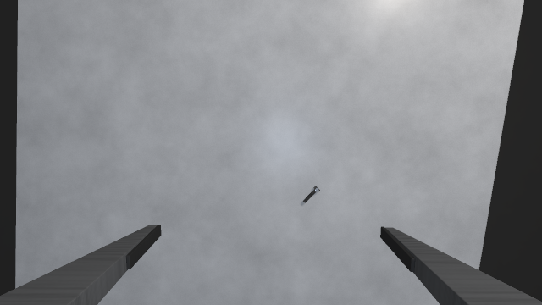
Operator: From the camera's point of view, is pixel (131, 291) more than 50 centimetres away?
Robot: No
Operator: Find the distance between the bolt at pixel (311, 194) and the camera. Tell me briefly.
Robot: The depth is 32.2 centimetres.
Operator: Report the depth value at pixel (523, 19). Tell me briefly.
Robot: That's 106.3 centimetres.
Operator: I'd like the distance from the camera to pixel (330, 41). Tell me briefly.
Robot: Approximately 31.0 centimetres.
Operator: In this image, which is closer: pixel (434, 31) or pixel (535, 289)? Tell me briefly.
Robot: Pixel (434, 31) is the nearer one.
